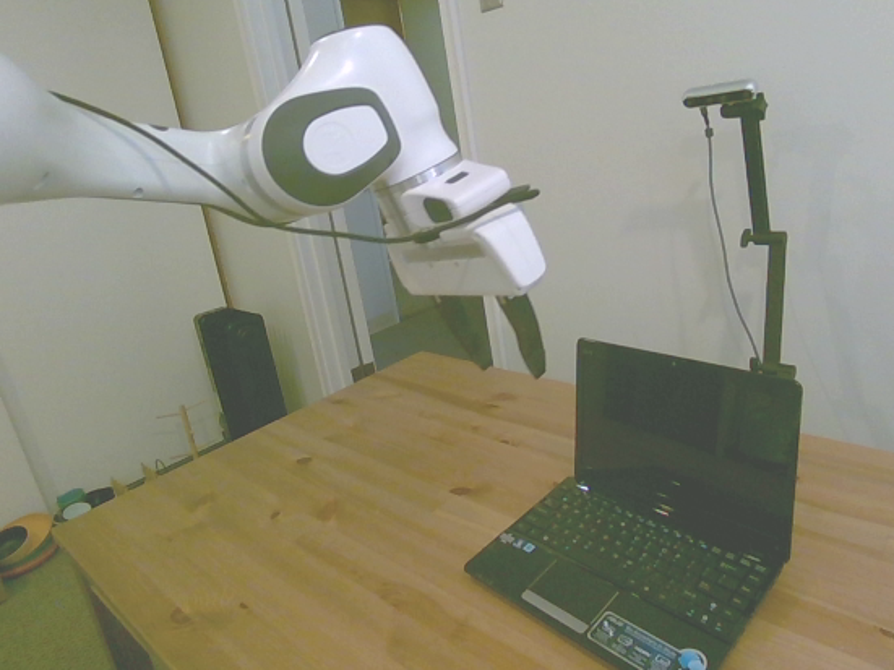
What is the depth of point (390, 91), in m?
0.534
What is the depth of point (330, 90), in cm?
49.8
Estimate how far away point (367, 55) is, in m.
0.524
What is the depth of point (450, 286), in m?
0.627
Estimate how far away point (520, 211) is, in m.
0.552
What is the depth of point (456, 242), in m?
0.583
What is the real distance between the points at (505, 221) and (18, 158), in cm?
32.7
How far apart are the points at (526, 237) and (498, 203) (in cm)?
3.8
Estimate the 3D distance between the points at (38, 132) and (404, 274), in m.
0.346
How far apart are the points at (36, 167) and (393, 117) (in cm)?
24.3
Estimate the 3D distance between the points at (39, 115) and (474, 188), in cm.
29.3
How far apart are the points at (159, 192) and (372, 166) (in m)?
0.178
